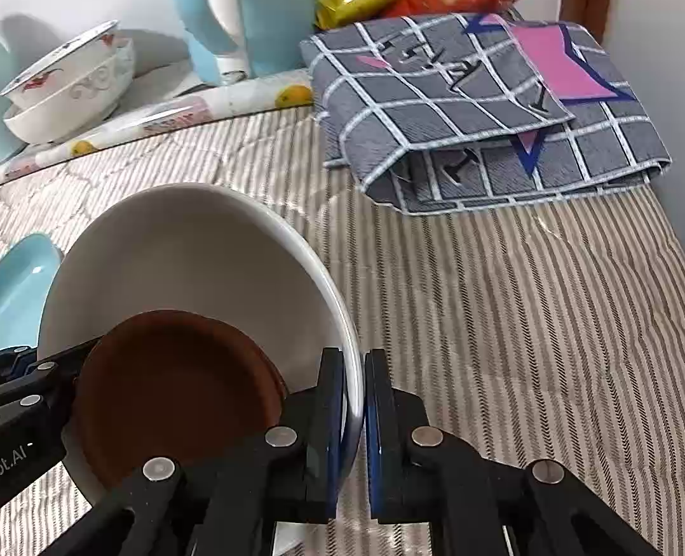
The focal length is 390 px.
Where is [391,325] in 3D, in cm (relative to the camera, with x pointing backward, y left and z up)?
(-21.5, -2.7, -2.6)

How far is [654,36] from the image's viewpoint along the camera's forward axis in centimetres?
27.3

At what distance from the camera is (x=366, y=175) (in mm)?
217

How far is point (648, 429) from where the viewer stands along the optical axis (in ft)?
0.52

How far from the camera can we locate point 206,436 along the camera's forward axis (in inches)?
4.55

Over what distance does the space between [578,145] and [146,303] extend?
0.29m

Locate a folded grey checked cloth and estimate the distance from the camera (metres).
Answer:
(485, 107), 0.244 metres

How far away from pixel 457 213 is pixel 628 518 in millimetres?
219

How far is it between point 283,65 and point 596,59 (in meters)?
0.30

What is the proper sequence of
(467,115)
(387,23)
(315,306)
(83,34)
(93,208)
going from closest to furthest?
1. (315,306)
2. (467,115)
3. (387,23)
4. (93,208)
5. (83,34)

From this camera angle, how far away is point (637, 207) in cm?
23.5

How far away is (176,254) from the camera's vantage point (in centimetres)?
13.8

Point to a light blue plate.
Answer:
(9, 297)

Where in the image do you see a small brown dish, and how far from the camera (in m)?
(174, 386), 0.117 m

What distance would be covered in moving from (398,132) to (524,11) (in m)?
0.43

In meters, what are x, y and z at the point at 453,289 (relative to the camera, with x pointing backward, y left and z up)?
(-0.222, -0.065, -0.007)

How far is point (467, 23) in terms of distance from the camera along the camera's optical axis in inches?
10.04

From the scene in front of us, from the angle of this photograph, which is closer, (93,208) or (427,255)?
(427,255)

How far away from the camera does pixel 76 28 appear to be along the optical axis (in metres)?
0.38

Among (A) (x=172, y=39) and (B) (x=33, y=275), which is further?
(A) (x=172, y=39)

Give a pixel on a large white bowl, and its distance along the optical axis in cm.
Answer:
(193, 253), 13.8 cm
